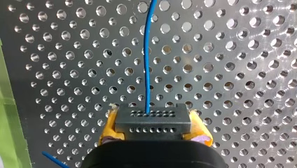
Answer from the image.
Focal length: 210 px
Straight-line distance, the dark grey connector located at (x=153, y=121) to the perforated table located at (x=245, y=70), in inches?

5.3

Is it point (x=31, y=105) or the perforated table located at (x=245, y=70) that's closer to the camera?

perforated table located at (x=245, y=70)

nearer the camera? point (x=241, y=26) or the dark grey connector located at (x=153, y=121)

dark grey connector located at (x=153, y=121)

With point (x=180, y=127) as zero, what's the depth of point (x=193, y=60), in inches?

3.7

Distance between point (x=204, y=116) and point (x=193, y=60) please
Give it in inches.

2.5

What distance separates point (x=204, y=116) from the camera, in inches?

9.0

